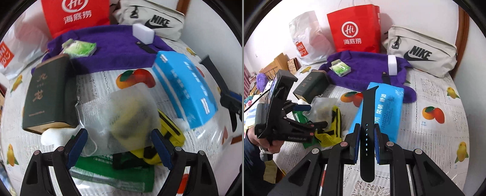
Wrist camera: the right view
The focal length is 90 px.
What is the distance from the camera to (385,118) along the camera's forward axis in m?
0.167

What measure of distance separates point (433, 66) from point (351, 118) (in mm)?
376

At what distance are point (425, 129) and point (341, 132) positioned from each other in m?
0.214

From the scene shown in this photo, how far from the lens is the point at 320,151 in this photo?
67 mm

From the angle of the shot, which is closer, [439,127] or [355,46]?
[439,127]

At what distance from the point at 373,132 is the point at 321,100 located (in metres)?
0.191

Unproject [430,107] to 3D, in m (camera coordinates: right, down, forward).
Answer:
(0.193, 0.014, 0.233)

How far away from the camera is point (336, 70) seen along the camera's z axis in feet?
1.102

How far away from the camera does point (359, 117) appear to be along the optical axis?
0.177 meters

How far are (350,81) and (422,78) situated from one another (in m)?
0.270

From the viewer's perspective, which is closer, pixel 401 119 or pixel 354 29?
pixel 401 119

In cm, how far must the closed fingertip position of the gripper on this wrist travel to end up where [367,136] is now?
2.1

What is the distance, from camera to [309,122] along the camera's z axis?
8.62 inches

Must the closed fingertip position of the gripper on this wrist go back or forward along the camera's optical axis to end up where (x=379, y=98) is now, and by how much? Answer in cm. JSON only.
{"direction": "forward", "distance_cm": 6.5}

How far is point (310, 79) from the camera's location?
0.264 m

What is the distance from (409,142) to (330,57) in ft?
1.515

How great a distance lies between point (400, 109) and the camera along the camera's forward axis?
17.7 centimetres

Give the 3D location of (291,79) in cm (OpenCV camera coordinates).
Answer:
(-11.1, -3.4, 10.0)

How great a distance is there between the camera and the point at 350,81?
0.278 meters

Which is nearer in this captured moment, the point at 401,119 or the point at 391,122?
the point at 391,122

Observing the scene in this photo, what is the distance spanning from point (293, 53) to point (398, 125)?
3.339 feet

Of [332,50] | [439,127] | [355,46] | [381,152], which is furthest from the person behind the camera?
[332,50]

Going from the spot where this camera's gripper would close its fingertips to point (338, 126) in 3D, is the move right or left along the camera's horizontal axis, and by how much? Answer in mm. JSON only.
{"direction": "left", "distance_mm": 65}

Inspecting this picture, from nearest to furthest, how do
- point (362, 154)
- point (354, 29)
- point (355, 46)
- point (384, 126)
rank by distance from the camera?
point (362, 154), point (384, 126), point (354, 29), point (355, 46)

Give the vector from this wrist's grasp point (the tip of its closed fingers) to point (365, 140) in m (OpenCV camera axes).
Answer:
(-0.003, 0.010, -0.022)

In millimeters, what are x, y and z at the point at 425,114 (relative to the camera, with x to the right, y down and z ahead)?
(163, 35, 222)

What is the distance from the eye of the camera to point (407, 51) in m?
0.316
